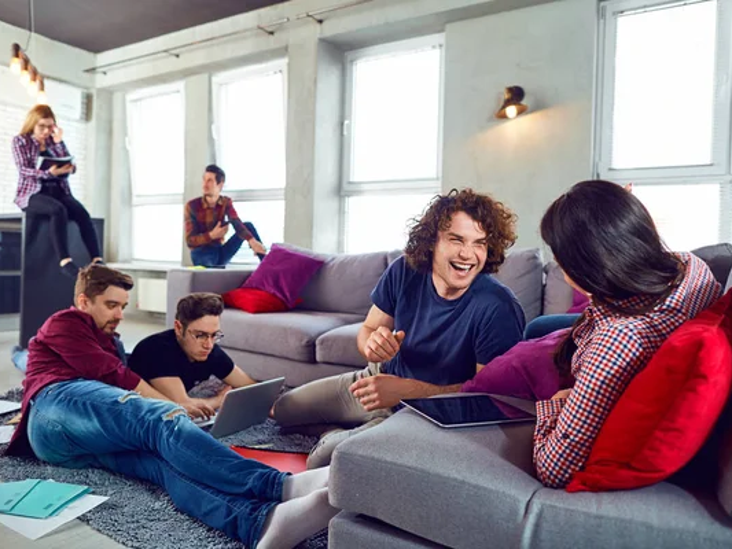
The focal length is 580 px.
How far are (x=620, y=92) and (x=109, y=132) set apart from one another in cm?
596

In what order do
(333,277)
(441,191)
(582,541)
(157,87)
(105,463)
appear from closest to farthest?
(582,541) < (105,463) < (333,277) < (441,191) < (157,87)

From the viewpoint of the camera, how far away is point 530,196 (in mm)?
4405

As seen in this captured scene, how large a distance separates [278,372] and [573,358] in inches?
91.9

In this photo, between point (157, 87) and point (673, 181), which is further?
point (157, 87)

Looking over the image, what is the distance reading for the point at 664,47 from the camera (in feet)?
13.3

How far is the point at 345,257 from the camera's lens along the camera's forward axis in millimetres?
4007

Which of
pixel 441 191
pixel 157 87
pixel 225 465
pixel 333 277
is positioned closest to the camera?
pixel 225 465

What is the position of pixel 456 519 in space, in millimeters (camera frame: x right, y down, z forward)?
(172, 465, 1109)

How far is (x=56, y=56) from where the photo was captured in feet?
22.1

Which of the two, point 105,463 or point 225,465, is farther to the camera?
point 105,463

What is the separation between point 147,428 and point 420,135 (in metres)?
3.97

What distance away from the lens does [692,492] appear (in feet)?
3.48

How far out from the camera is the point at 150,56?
21.5ft

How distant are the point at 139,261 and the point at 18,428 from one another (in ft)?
18.0

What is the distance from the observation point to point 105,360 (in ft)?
7.10

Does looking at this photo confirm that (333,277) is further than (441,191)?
No

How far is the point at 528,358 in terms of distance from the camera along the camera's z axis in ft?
5.14

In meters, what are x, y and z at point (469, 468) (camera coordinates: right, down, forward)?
(0.20, 0.38, 1.14)

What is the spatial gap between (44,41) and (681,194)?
6.69 m

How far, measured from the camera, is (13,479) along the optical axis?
1988 mm

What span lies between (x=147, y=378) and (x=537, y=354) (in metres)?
1.70

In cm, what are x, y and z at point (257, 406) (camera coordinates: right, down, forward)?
(-47, 57, 251)
